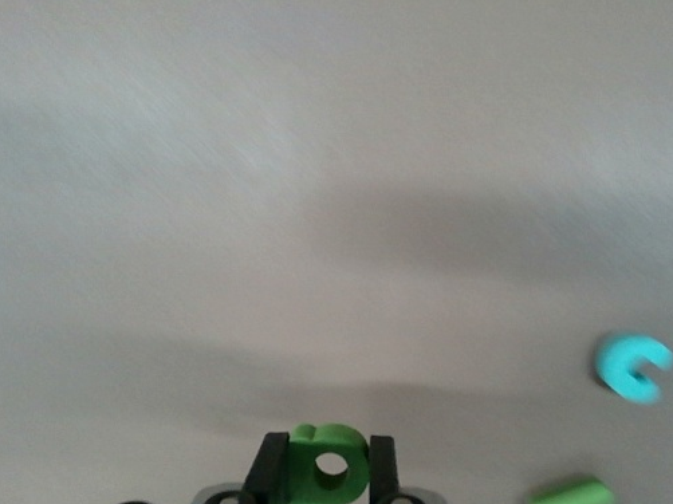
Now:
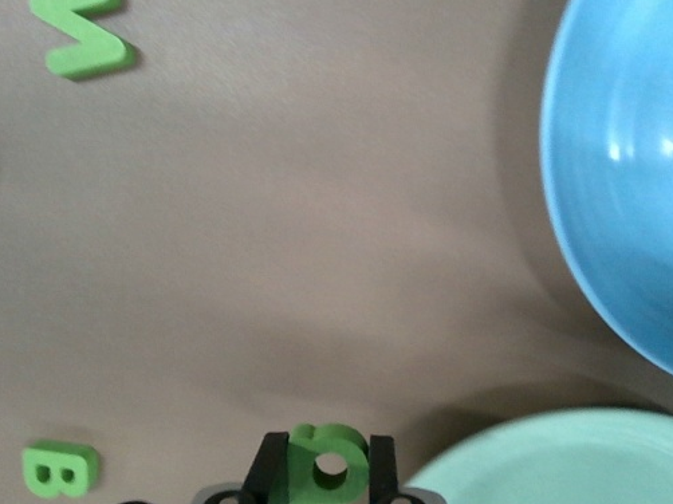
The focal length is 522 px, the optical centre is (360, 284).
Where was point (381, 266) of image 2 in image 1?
out of view
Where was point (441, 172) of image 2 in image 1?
out of view
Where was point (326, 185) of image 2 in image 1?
out of view
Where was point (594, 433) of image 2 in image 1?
out of view
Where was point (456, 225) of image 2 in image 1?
out of view
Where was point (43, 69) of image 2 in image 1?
out of view
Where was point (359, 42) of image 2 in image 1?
out of view
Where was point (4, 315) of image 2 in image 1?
out of view
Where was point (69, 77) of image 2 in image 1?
out of view
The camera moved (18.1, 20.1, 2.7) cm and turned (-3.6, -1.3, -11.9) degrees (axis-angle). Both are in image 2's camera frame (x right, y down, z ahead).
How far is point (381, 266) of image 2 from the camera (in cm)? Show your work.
In image 1: out of view, so can't triangulate
Depth ≈ 20.7 cm
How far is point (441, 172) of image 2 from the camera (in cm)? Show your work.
In image 1: out of view, so can't triangulate
Depth ≈ 19.6 cm
